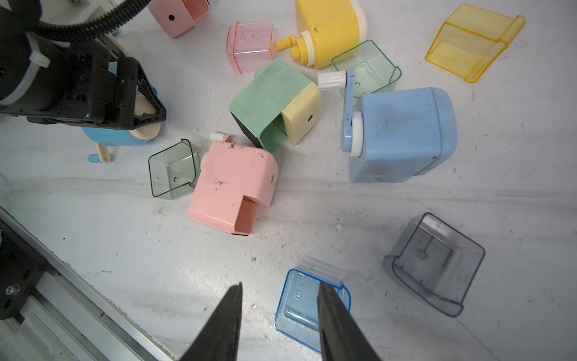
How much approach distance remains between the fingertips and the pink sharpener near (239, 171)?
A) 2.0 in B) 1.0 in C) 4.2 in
C) 4.2 in

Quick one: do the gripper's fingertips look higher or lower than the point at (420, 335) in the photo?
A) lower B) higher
B) higher

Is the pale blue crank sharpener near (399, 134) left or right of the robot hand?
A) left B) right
B) right

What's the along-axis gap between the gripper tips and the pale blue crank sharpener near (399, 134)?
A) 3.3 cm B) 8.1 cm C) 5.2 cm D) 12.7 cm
B) 8.1 cm

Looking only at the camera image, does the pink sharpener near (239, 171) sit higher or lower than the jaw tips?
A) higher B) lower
A) higher

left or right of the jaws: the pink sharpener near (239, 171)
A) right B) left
B) left

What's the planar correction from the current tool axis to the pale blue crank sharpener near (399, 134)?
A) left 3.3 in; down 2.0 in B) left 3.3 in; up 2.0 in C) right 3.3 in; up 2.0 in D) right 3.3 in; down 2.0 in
C) right 3.3 in; up 2.0 in

